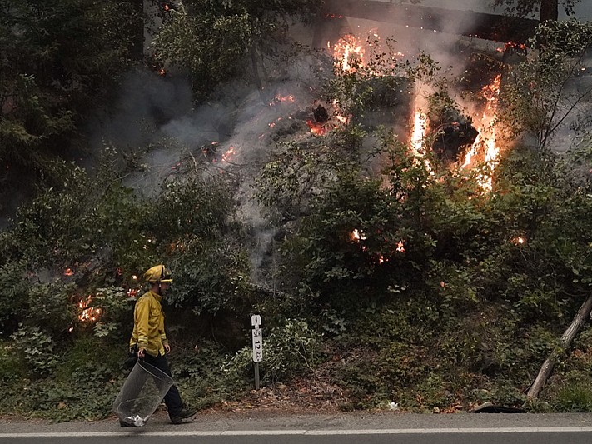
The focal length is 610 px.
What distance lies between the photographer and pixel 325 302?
32.3 ft

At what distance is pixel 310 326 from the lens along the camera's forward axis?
9502 mm

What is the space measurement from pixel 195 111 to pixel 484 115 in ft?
22.5

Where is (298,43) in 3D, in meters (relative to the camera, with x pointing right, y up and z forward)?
(0.06, 4.36, 14.87)

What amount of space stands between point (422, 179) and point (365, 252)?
1.50 meters

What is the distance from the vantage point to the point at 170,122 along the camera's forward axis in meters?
14.9

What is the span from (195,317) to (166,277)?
300 centimetres

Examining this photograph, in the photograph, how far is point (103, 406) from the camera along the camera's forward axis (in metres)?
7.76

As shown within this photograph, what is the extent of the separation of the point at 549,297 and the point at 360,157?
4.50m

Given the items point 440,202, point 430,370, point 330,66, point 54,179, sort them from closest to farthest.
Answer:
point 430,370
point 440,202
point 54,179
point 330,66

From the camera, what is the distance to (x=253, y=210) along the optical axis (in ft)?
38.1

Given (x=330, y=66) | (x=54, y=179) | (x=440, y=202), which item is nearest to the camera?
(x=440, y=202)

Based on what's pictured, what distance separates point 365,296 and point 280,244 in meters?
2.02

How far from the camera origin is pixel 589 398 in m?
6.77

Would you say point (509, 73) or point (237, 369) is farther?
point (509, 73)

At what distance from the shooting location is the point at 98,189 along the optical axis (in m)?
11.6

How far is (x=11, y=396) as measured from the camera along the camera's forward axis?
8.63 m

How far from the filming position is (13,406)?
830 centimetres

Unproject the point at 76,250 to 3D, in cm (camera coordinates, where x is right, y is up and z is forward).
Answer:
(-396, -51, 1090)

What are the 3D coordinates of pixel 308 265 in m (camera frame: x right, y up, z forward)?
(0.20, -0.71, 9.94)

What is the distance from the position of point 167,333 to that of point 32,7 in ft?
26.7

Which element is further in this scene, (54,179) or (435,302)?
(54,179)
